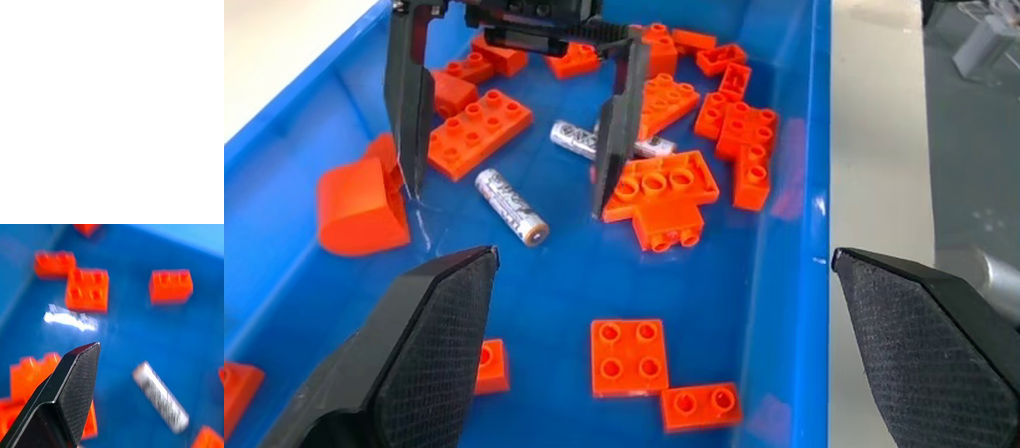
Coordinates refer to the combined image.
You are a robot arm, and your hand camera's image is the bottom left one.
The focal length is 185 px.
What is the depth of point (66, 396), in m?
0.06
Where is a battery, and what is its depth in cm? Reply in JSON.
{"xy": [161, 396], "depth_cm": 14.0}
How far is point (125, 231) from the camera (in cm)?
18.7
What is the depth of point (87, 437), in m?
0.12
